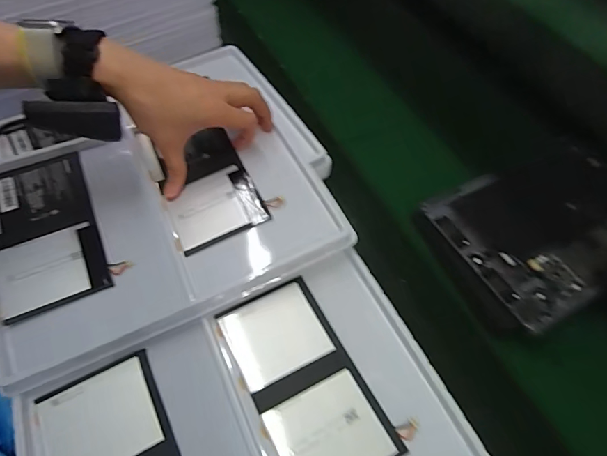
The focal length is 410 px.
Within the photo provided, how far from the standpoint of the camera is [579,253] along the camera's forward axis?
0.429 metres

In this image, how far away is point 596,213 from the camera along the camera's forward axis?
0.464 m

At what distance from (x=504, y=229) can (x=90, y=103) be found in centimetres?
41.8

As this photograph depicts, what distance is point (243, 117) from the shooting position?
40.9 cm

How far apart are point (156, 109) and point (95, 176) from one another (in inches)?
4.81

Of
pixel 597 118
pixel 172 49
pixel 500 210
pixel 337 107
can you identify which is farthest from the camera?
pixel 337 107

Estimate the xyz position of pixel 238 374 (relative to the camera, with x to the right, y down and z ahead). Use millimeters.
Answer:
(-56, 126, 349)

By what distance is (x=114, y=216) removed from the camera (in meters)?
0.405

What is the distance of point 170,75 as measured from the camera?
0.366 meters

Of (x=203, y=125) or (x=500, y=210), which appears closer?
(x=203, y=125)

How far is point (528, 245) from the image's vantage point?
433 mm

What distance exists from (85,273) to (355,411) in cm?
26.5

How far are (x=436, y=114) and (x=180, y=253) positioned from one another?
52.9 cm

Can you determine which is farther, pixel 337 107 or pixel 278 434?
pixel 337 107

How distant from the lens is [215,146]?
0.444 m

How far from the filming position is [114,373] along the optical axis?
344 mm

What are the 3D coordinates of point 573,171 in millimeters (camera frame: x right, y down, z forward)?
(322, -68, 496)

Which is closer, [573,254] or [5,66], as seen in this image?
[5,66]

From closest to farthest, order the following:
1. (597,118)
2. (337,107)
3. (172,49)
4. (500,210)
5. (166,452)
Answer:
(166,452)
(500,210)
(172,49)
(597,118)
(337,107)

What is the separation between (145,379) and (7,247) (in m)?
0.182

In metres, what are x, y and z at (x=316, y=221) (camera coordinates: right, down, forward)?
(0.012, -0.007, 0.397)

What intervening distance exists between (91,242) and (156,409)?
0.166m

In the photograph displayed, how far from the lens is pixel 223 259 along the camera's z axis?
381 mm
